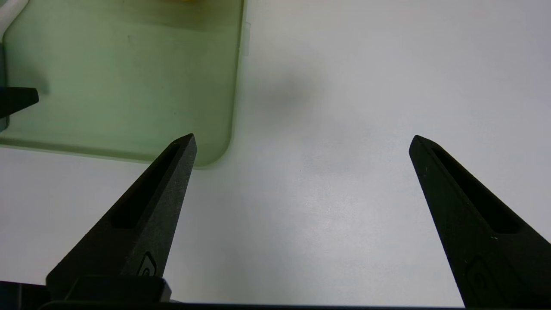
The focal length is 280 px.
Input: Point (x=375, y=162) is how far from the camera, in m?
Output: The estimated depth of point (x=375, y=162) from the camera is 0.273 metres.
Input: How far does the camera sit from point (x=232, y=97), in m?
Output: In this image, the depth of point (x=232, y=97) is roughly 0.267 metres.
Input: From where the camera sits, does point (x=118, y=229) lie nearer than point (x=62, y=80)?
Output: yes
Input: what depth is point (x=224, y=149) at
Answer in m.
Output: Along the camera's viewing axis, point (x=224, y=149) is 0.271 metres out.
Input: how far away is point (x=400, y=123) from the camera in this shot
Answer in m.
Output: The camera sees point (x=400, y=123) at a depth of 0.269 metres.
